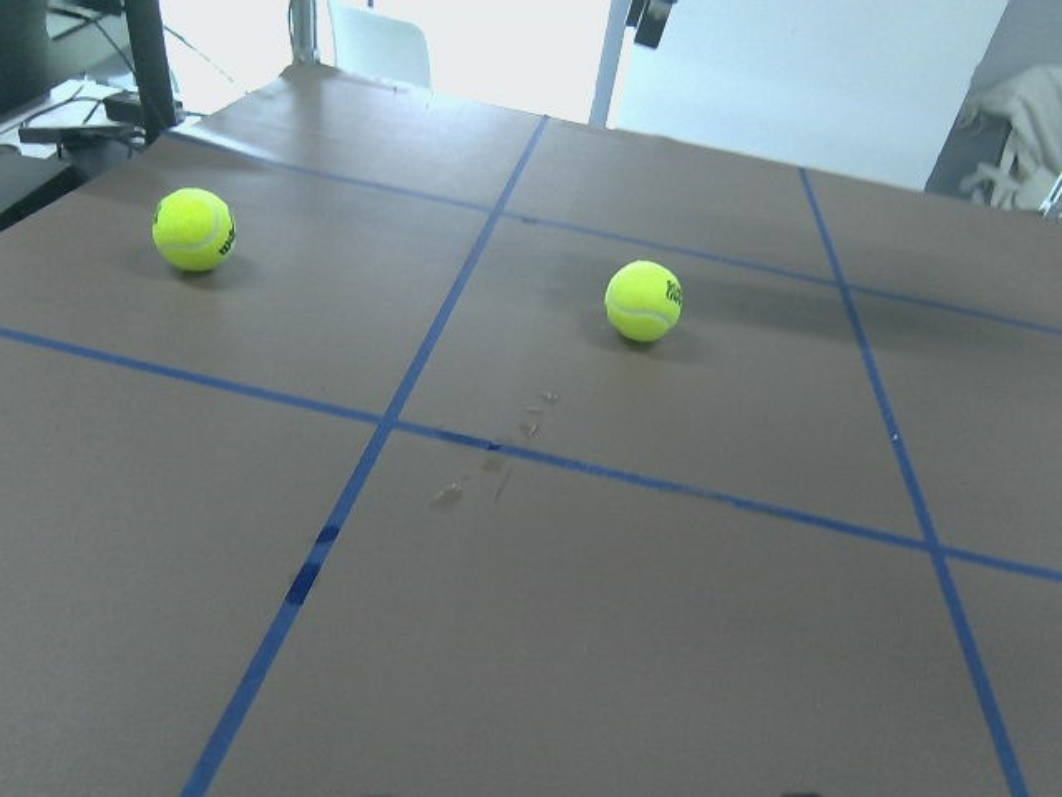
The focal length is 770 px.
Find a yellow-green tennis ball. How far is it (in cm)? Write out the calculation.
Pixel: (193, 228)
Edges: (194, 188), (194, 271)
Size in pixels = 271 − 188 = 83 px
True size ≈ 7.0 cm
Depth = focal length × true size ÷ size in pixels = 770 × 7.0 ÷ 83 = 64.9 cm
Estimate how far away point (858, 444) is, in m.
0.631
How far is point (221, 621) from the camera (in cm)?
40.9
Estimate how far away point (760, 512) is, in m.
0.544
